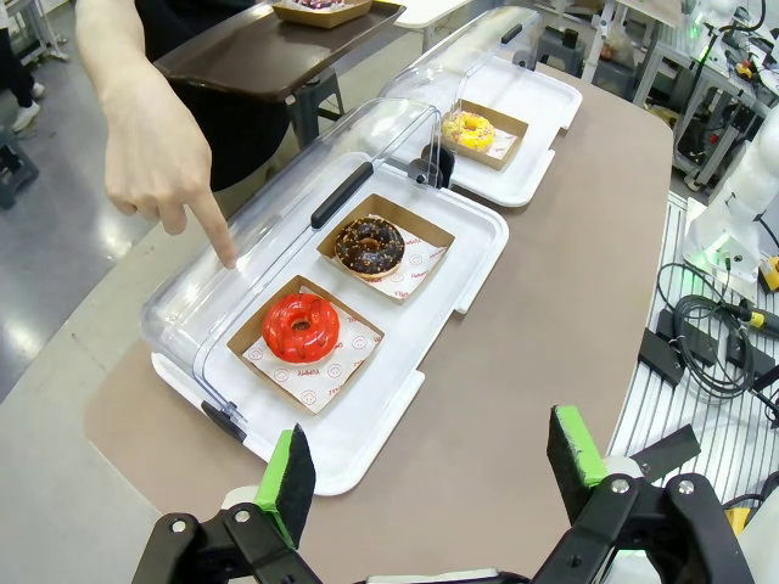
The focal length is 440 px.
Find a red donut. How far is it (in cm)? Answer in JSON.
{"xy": [301, 327], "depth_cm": 52.7}
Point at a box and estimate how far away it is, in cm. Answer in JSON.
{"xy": [429, 234], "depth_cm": 61.4}
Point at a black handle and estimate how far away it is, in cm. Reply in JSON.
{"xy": [360, 175], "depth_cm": 41.6}
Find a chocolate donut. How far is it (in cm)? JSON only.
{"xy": [369, 246], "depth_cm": 58.3}
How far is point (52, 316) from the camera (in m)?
1.51
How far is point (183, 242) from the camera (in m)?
1.72
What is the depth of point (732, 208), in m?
0.72
